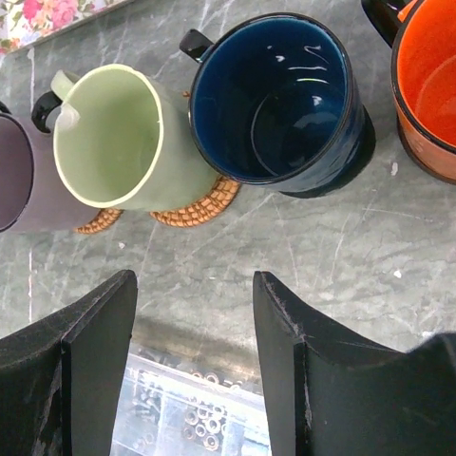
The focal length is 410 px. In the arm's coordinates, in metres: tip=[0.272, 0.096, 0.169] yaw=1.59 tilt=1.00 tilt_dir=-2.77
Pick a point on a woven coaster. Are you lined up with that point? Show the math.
Woven coaster: at (200, 211)
Where the gripper would land, going straight down: (310, 260)
Error right in the image ≈ -0.082 m
Error up in the image ≈ 0.037 m
Image right, in the arm's axes = (cos(yaw), sin(yaw)) = (cos(1.59), sin(1.59)) = (-0.019, 1.000)
Image up, in the arm's axes = (-sin(yaw), cos(yaw)) = (-1.000, -0.019)
Move = error right · image right + error up · image up = -0.082 · (-0.019, 1.000) + 0.037 · (-1.000, -0.019) = (-0.035, -0.083) m
New position = tip + move = (0.272, 0.096) + (-0.035, -0.083) = (0.237, 0.013) m
Distance to move = √((-0.035)² + (-0.083)²) = 0.090 m
Lined up (within 0.02 m)? 0.090 ≥ 0.02, so no
